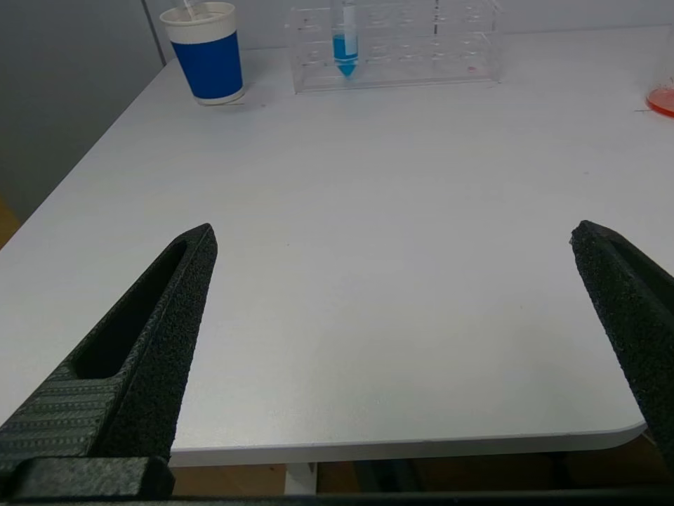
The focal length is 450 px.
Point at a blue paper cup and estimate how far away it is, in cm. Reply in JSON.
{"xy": [204, 36], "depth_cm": 46.4}
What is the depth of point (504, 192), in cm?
35.8
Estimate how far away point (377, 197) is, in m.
0.362
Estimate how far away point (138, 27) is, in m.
0.689
